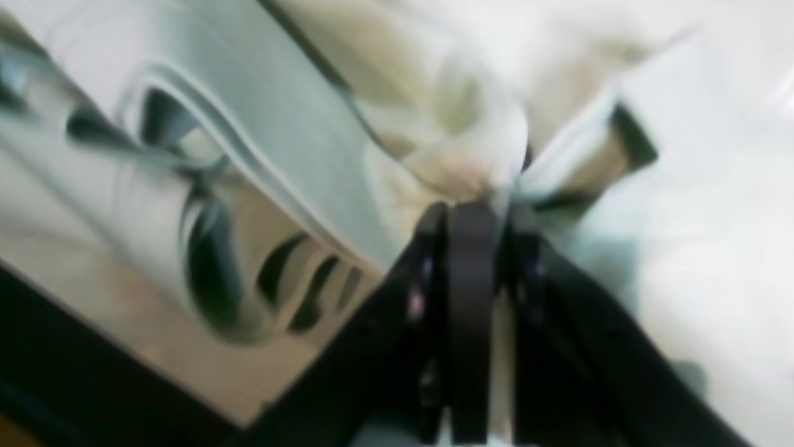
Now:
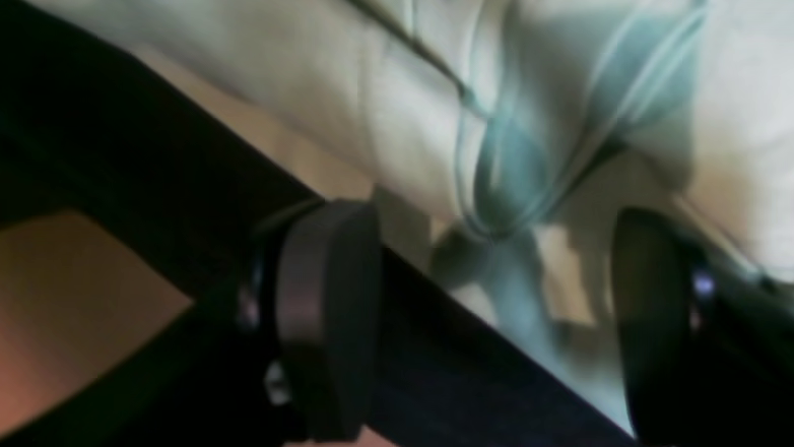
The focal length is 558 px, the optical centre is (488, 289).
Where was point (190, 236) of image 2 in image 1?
[76, 415]
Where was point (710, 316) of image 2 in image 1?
on the gripper
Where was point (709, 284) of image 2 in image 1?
on the gripper
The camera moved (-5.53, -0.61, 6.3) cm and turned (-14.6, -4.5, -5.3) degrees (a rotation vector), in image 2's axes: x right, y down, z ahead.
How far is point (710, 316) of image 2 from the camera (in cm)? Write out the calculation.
Same point in image 1: it moves with the camera, so can't triangulate
Estimated depth ≈ 8.2 cm
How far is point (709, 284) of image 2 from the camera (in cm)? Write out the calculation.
Same point in image 1: it moves with the camera, so can't triangulate
Estimated depth ≈ 8.2 cm
